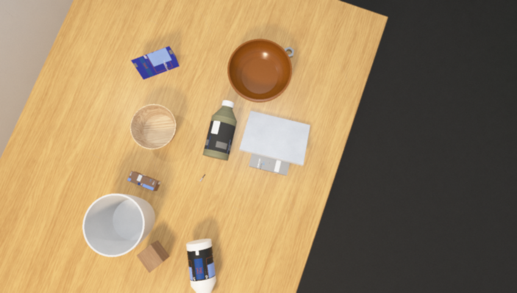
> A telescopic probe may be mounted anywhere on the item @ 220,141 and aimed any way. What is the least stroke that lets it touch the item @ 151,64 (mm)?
164
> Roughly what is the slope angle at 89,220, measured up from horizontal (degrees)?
87
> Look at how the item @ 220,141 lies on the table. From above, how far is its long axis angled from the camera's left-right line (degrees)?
78
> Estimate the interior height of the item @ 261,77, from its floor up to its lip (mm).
47
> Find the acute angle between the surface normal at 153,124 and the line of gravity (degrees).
0
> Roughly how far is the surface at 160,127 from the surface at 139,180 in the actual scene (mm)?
144
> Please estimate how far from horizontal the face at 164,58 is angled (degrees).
60
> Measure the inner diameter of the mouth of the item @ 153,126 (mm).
109
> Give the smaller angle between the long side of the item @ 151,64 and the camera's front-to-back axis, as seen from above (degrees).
68
